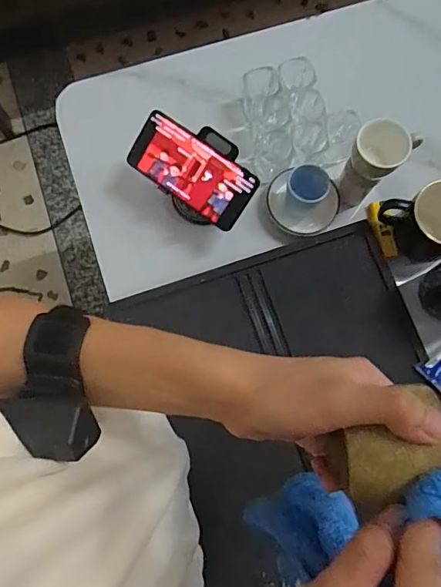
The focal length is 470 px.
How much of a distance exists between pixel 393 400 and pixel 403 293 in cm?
44.3

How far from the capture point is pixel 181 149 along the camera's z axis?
58.3cm

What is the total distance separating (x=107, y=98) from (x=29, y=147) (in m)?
0.871

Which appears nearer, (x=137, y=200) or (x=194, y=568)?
(x=194, y=568)

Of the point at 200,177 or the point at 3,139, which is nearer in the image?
the point at 200,177

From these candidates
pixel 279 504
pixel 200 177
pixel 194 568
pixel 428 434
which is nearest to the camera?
pixel 428 434

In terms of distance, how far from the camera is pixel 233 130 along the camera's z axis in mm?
697

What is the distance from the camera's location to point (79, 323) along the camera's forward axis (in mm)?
304

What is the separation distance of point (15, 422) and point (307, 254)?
1.466 ft

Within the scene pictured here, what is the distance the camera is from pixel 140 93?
69.4 cm

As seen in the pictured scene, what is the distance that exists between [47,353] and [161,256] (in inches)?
14.91

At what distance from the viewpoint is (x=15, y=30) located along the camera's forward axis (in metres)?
1.206

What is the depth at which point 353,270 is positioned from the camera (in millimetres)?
631

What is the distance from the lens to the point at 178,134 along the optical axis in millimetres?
582

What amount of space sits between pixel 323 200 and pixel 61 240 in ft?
3.229

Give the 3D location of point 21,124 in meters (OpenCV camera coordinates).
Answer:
(-0.609, -0.520, 1.438)

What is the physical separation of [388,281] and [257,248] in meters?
0.184

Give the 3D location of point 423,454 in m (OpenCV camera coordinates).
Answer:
(0.099, 0.079, 0.228)

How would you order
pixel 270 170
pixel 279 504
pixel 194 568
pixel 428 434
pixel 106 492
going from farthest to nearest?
pixel 270 170 > pixel 194 568 > pixel 279 504 > pixel 106 492 > pixel 428 434

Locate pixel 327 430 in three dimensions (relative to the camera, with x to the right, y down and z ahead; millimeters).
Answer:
(57, 73, 249)

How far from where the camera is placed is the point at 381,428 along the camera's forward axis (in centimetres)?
23.7

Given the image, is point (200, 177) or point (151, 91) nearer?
point (200, 177)

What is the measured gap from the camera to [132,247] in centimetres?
66.9
